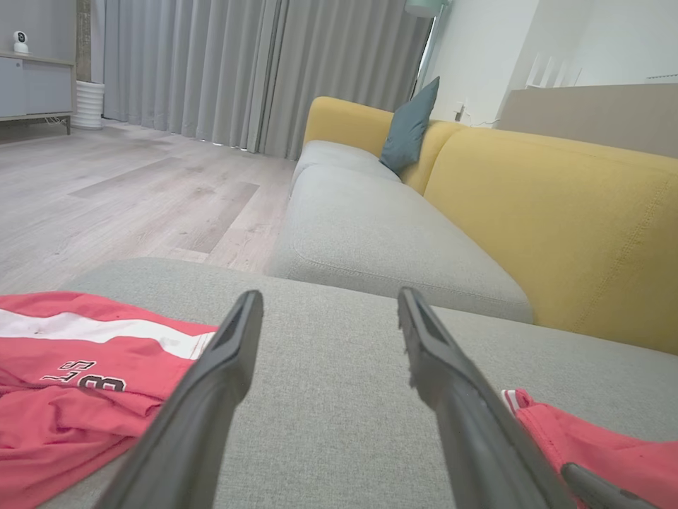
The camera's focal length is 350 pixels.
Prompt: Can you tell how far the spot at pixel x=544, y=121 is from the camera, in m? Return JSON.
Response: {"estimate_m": 1.43}

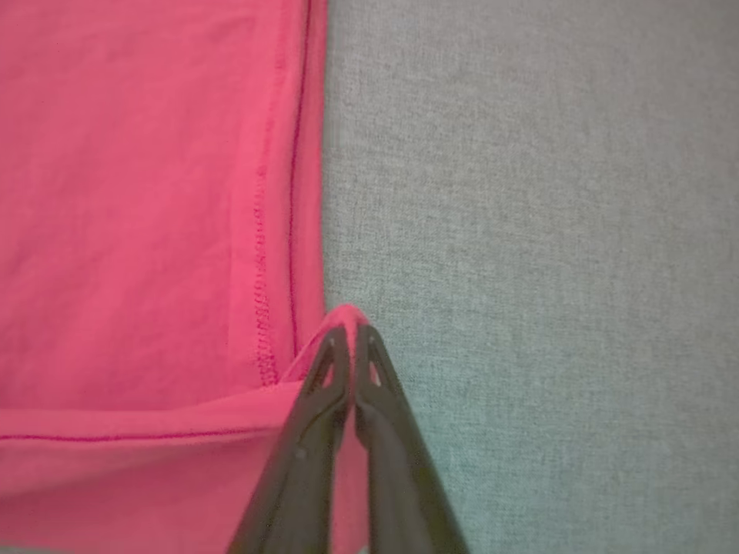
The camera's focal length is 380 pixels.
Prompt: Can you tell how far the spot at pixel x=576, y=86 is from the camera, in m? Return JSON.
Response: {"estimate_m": 0.19}

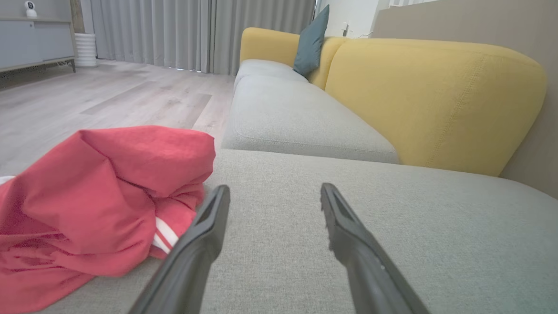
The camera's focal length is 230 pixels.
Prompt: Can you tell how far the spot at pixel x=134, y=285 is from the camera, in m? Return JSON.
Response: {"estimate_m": 0.20}

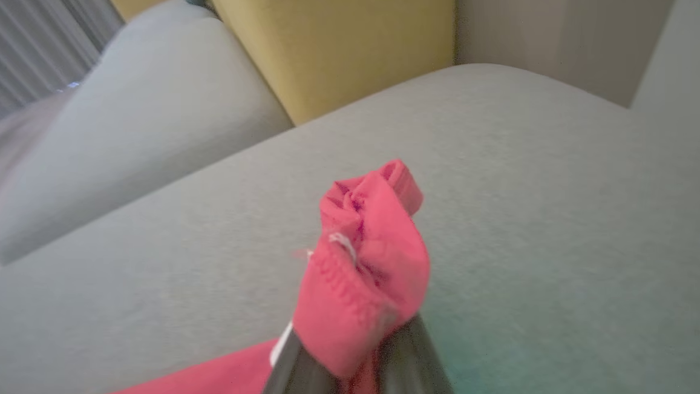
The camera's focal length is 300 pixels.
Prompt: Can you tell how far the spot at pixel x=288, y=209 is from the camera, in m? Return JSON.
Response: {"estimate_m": 0.26}

